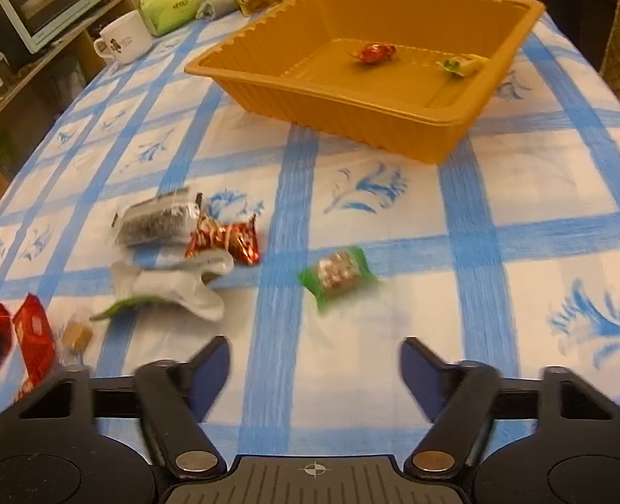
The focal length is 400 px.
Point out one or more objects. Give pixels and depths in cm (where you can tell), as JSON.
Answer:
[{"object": "white mug", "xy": [123, 35], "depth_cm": 60.5}, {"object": "orange tray", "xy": [423, 128]}, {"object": "dark seaweed pack", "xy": [153, 220], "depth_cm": 29.1}, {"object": "red candy", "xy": [374, 52], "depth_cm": 35.9}, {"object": "white-green wrapper", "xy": [175, 288], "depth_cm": 24.1}, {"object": "yellow-green candy", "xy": [464, 65], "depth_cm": 31.5}]

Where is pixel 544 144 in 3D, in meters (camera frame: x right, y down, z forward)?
(0.172, -0.079, 0.254)

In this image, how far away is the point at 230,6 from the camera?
0.627m

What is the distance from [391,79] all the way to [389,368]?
0.893ft

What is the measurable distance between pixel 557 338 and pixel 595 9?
2.892 metres

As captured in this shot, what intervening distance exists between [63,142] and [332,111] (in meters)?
0.475

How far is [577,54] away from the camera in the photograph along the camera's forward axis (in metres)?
0.316

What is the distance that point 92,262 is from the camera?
320 millimetres

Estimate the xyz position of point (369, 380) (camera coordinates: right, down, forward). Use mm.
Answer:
(30, 65, 197)

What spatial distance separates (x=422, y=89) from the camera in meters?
0.329

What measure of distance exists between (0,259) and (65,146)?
0.675 feet

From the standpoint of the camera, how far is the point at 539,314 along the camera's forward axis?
0.188 meters

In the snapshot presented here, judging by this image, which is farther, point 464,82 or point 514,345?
point 464,82

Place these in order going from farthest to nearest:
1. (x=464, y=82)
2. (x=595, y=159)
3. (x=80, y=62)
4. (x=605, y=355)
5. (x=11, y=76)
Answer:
(x=80, y=62)
(x=11, y=76)
(x=464, y=82)
(x=595, y=159)
(x=605, y=355)

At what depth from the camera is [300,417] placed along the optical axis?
0.195 meters

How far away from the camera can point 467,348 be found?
0.626 ft

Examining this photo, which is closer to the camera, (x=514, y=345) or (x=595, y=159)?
(x=514, y=345)

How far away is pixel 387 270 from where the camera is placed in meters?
0.233
